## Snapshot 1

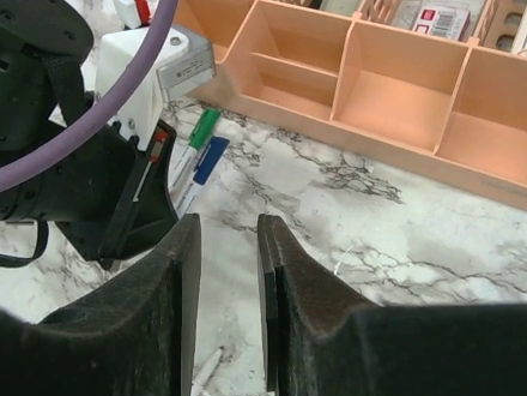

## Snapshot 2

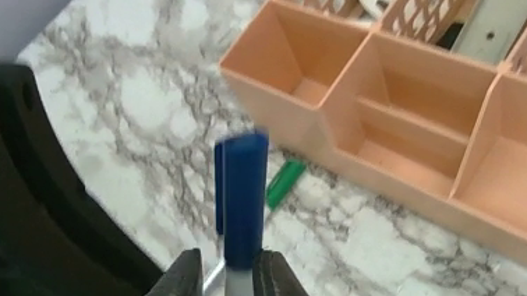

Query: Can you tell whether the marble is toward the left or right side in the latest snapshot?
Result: left
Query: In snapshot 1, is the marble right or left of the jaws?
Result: right
